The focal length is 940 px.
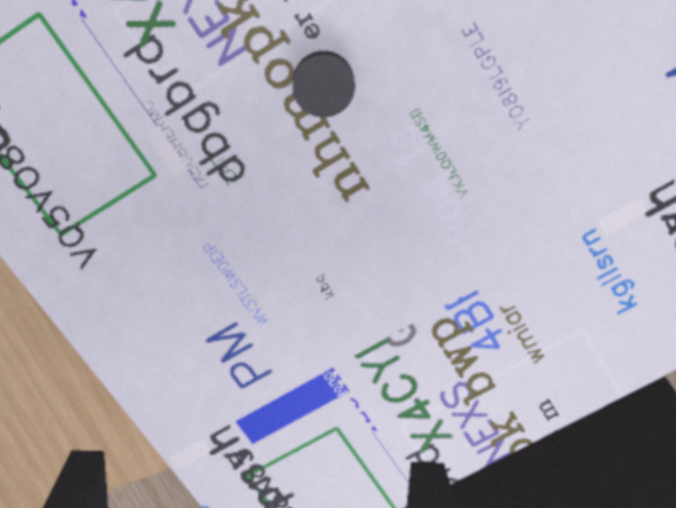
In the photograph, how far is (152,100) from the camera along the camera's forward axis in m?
0.410

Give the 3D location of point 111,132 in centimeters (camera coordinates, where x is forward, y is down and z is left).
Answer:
(41.5, -5.5, 10.2)

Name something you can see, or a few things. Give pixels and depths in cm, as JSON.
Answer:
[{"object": "cap", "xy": [324, 84], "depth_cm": 39.8}]

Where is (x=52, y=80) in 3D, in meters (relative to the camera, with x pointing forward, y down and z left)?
(0.406, -0.076, 0.126)

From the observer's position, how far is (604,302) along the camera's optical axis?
0.452m

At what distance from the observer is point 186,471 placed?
483mm

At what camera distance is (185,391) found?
0.465m

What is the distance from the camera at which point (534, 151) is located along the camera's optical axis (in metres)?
0.423

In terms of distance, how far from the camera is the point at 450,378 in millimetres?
466

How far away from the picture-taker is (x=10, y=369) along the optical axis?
460 millimetres

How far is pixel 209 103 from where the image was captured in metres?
0.412
